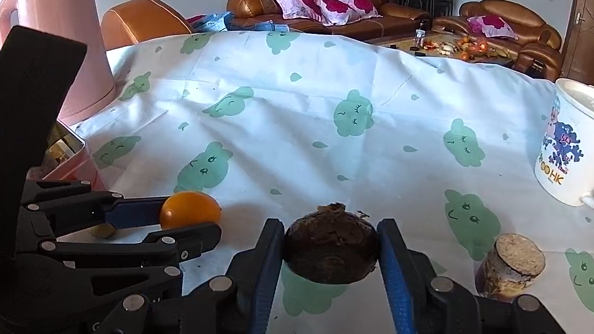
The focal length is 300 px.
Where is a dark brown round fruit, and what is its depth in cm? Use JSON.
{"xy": [331, 245], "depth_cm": 10.3}
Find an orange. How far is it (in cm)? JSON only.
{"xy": [185, 208], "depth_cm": 16.5}
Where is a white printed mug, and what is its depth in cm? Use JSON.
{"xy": [582, 167], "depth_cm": 18.8}
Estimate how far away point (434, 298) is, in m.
0.069
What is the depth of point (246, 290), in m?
0.075
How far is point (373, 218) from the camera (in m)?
0.201
